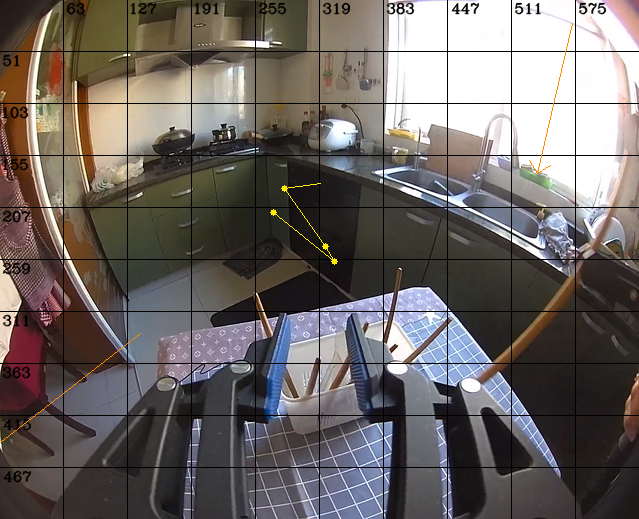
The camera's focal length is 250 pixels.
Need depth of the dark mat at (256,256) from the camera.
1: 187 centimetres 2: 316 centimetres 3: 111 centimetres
1
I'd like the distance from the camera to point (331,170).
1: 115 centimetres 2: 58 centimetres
1
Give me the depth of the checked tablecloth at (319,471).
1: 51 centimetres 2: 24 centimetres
2
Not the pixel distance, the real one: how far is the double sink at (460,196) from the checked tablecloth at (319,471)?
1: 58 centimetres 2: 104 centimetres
2
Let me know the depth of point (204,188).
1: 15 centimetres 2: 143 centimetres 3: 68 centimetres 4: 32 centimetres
2
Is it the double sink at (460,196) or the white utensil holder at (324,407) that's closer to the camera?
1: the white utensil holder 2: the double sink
1
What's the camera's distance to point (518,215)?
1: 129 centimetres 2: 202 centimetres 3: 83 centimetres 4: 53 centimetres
3
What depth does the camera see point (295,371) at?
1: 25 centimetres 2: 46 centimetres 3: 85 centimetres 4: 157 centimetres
1
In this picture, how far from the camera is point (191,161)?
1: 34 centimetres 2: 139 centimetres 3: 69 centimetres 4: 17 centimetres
2
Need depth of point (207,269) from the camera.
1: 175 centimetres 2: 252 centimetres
1
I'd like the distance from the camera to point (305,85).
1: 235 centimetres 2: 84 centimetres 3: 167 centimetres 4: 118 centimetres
3
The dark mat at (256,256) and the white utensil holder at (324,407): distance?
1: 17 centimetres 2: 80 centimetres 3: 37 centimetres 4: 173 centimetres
4
